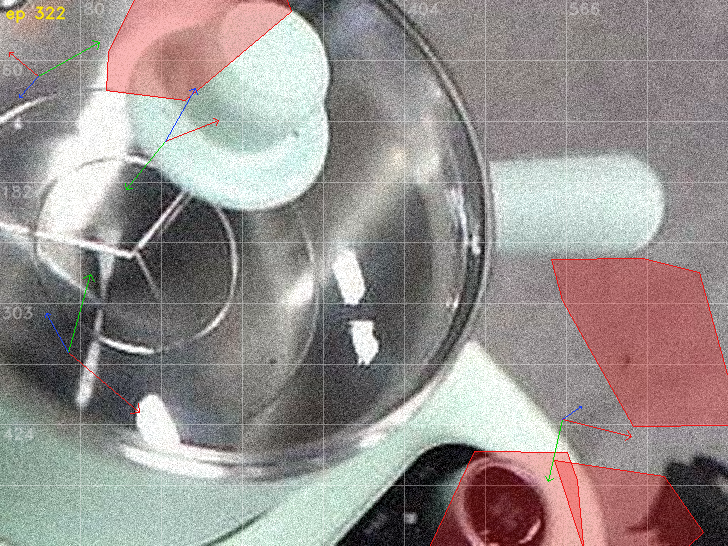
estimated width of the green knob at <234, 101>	4.4 cm
